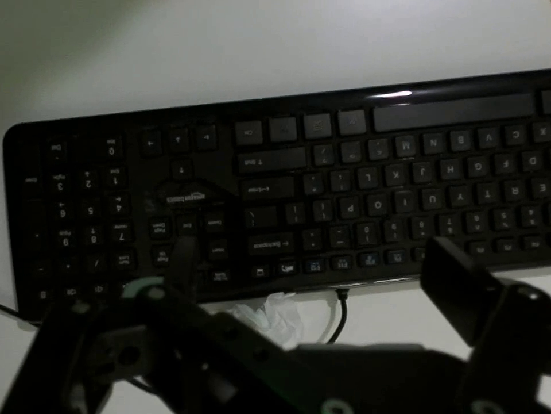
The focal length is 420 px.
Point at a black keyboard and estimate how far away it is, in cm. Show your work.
Location: (313, 181)
Endpoints: (295, 96), (315, 289)
Apparent size = √((315 − 295)² + (289 − 96)²) = 194 px
True size ≈ 13.5 cm
Depth = focal length × true size / apparent size = 420 × 13.5 / 194 = 29.2 cm
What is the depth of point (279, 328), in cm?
28.6
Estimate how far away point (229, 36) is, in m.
0.300
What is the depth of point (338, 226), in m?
0.290
